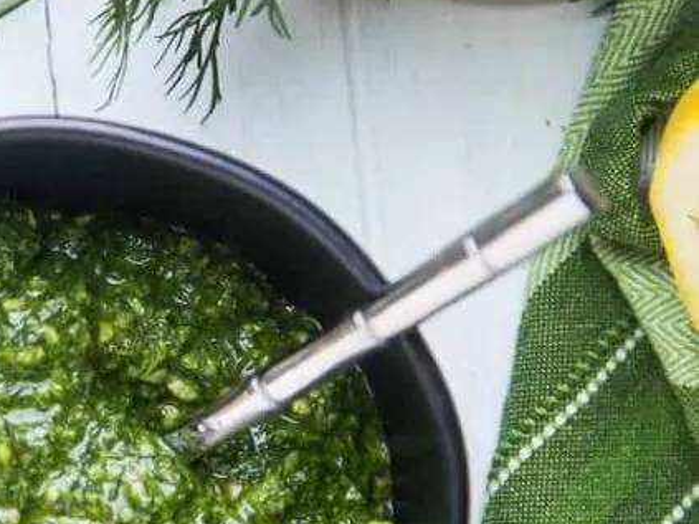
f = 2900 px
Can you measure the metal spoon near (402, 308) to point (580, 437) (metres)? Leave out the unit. 0.100
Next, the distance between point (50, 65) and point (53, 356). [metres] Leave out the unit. 0.070
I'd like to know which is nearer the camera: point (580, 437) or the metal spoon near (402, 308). metal spoon near (402, 308)
